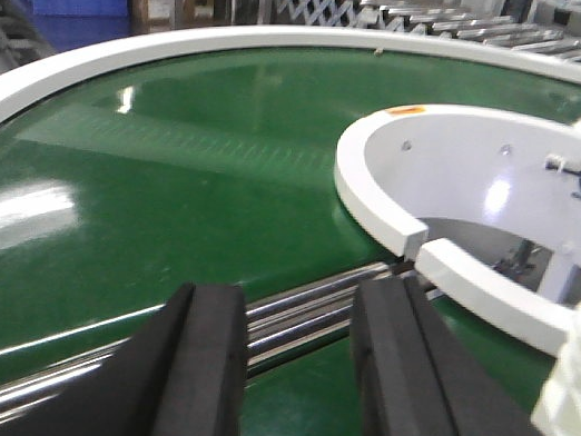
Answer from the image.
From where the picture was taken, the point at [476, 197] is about 100.5 centimetres away.
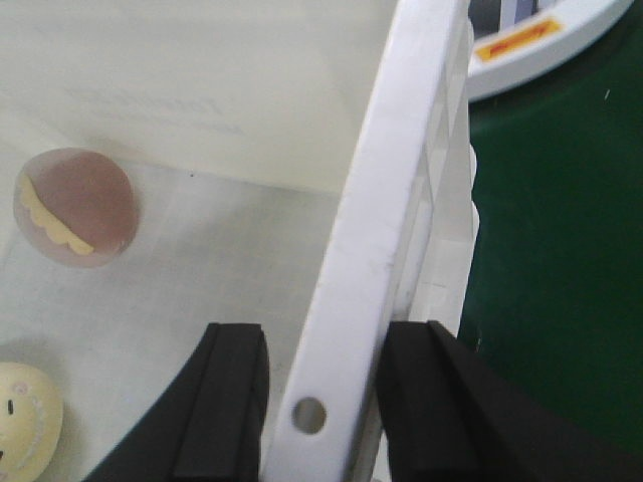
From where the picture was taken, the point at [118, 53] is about 24.1 centimetres away.
